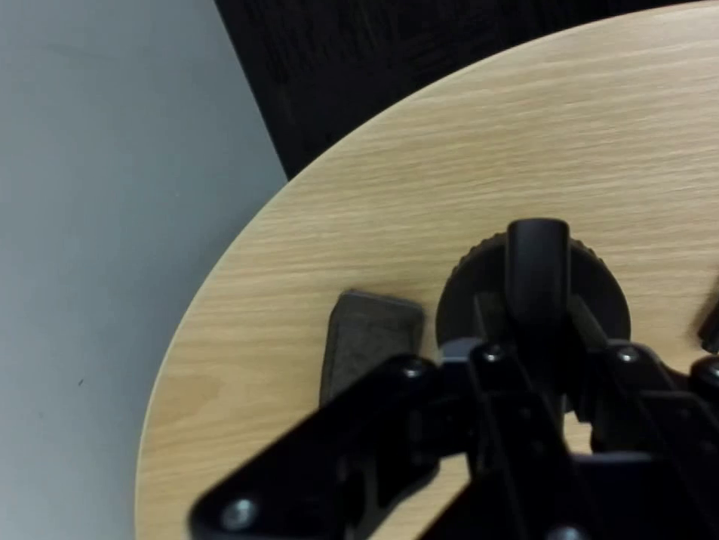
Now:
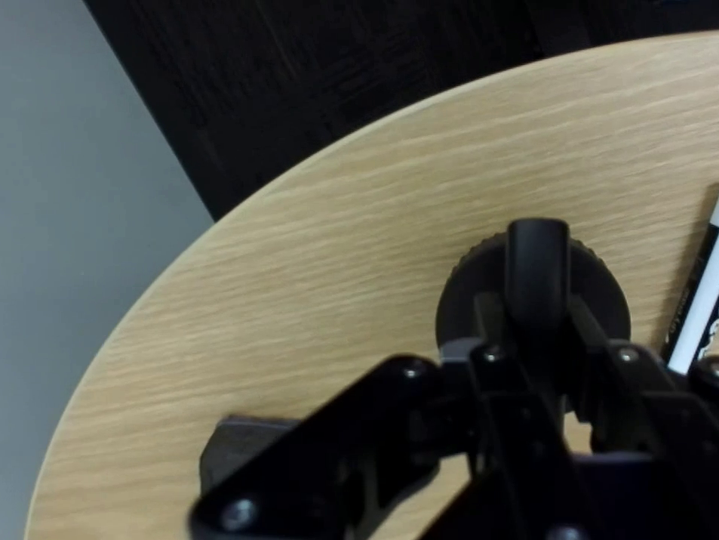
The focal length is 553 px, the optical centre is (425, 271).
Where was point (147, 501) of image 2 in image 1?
[267, 358]
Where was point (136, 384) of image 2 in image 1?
[276, 253]
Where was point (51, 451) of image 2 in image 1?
[194, 305]
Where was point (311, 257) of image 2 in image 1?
[444, 158]
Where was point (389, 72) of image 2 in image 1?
[465, 50]
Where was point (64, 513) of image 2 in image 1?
[195, 361]
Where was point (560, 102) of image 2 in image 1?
[678, 43]
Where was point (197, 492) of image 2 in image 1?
[310, 355]
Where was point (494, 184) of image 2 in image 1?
[610, 109]
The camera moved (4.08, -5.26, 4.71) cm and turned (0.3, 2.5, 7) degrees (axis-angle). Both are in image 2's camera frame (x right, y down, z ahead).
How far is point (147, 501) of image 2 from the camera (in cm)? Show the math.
In image 1: (267, 358)
Lens distortion: small
Corrected for the turn = (267, 358) rotated by (-0.3, -2.5, -7) degrees = (253, 382)
Disparity in y = 382 - 501 = -119 px
Pixels from centre = 382 - 271 = 111 px
Depth = (focal length * move down - pixels from centre * move ahead) / disparity = (553 * (-5.26) - 111 * 4.71) / (-119) = (-2908.78 - 522.81) / (-119) = -3431.59 / (-119) = 28.8 cm
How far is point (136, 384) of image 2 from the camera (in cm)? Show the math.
In image 1: (276, 253)
Lens distortion: small
Corrected for the turn = (276, 253) rotated by (-0.3, -2.5, -7) degrees = (249, 276)
Disparity in x = 249 - 136 = 113 px
Pixels from centre = 249 - 425 = -176 px
Depth = (focal length * move right - pixels from centre * move ahead) / disparity = (553 * 4.08 - (-176) * 4.71) / 113 = (2256.24 - (-828.96)) / 113 = 3085.2 / 113 = 27.3 cm
